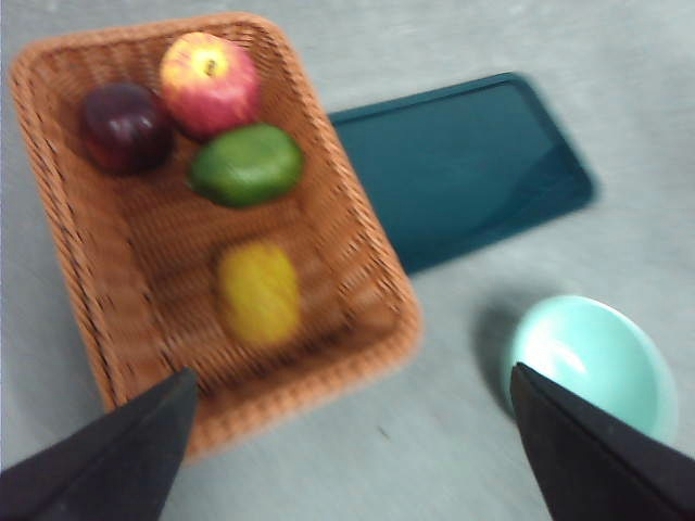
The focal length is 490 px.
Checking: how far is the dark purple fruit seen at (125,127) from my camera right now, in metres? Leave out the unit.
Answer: 0.328
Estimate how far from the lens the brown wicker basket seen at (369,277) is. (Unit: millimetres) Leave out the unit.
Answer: 350
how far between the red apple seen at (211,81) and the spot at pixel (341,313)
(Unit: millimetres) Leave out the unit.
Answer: 189
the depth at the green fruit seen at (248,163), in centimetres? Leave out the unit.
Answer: 34.3
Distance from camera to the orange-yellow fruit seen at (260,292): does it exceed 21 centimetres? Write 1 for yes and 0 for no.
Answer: 1
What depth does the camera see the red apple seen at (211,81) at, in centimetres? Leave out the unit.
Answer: 34.2
